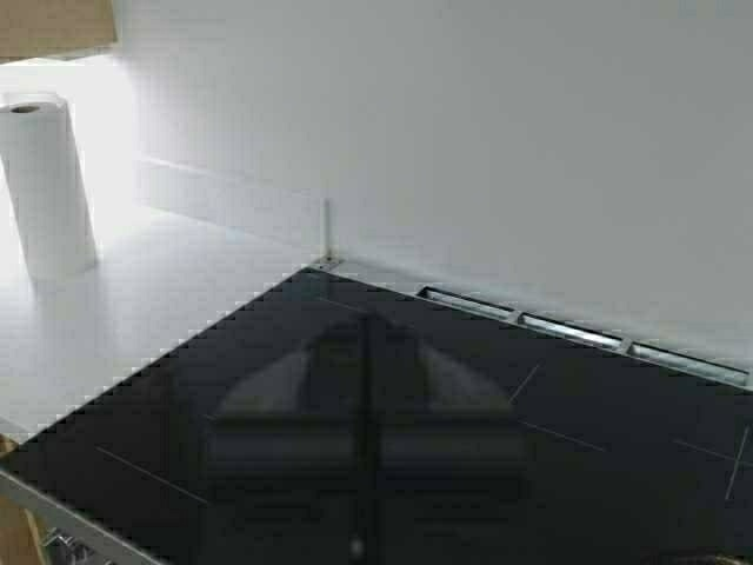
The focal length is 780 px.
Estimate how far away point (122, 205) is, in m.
1.381
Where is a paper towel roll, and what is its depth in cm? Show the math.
Location: (47, 187)
Edges: (10, 192), (82, 177)
Span in the image = √((82 - 10)² + (192 - 177)²) = 74 px
Actual span ≈ 9.7 cm
Depth = focal length × actual span / span in the image = 780 × 9.7 / 74 = 102.2 cm
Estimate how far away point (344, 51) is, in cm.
102.9
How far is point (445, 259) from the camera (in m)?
1.082
